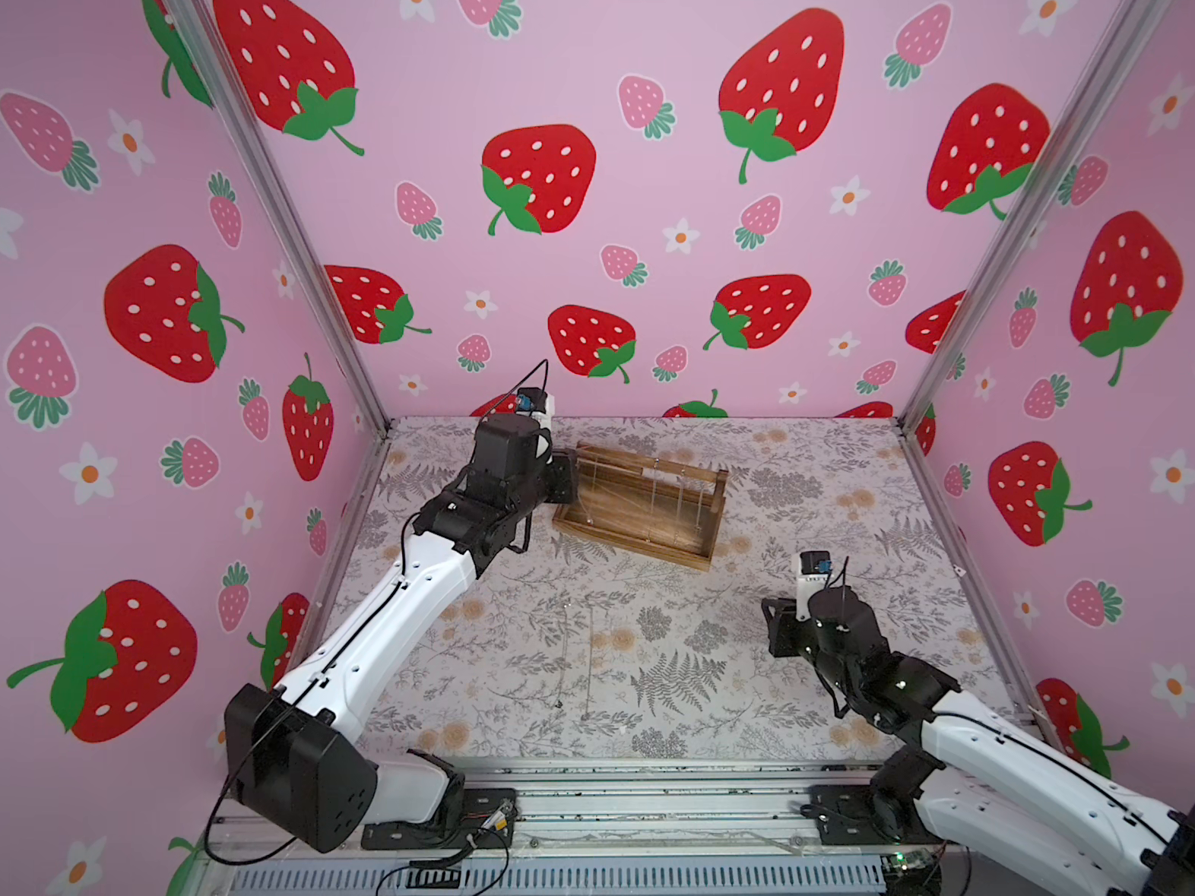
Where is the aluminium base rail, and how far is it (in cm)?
(674, 825), 75.3 cm
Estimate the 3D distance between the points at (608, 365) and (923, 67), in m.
0.68
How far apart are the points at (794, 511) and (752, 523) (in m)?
0.09
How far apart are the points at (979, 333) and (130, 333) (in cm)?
131.6
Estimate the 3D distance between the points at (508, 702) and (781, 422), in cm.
80.9
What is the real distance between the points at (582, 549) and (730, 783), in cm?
44.5
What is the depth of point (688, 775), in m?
0.82
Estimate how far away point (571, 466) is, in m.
0.68
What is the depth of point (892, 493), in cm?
111.7
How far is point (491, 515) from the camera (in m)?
0.55
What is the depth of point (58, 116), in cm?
55.2
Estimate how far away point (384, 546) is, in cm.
104.2
